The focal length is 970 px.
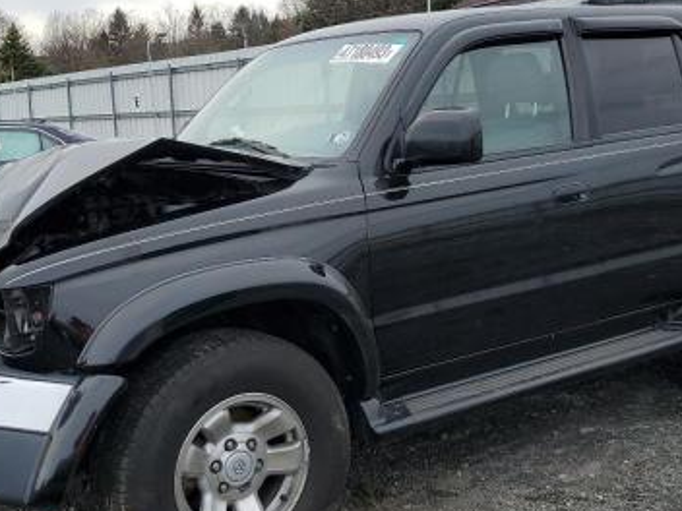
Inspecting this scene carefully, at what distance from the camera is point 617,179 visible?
426 cm

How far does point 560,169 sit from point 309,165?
1.13 meters

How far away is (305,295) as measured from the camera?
331cm

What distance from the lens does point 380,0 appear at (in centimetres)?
4028

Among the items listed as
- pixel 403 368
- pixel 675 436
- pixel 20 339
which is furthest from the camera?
pixel 675 436

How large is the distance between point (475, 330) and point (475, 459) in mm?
816

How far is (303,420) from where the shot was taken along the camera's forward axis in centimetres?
332

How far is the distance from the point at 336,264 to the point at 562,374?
4.00ft

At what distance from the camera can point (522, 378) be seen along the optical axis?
3.98 meters

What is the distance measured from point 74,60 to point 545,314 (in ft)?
245

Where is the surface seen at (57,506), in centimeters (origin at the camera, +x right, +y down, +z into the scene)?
(-86, 76, 292)

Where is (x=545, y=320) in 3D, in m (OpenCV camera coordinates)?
(0.86, 0.27, 4.07)

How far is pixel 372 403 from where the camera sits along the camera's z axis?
11.8 feet

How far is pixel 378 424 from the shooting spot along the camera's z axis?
354 centimetres

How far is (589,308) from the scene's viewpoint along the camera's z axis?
4232 millimetres

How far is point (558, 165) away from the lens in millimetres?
4094

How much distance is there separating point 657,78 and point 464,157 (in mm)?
1551

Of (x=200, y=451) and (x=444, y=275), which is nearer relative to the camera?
(x=200, y=451)

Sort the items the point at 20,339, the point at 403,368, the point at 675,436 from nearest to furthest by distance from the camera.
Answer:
the point at 20,339 → the point at 403,368 → the point at 675,436

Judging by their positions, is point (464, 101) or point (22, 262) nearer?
point (22, 262)

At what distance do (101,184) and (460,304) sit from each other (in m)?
1.43

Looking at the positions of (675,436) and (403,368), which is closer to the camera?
(403,368)

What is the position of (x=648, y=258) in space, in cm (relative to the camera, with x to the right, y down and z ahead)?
(140, 1, 442)
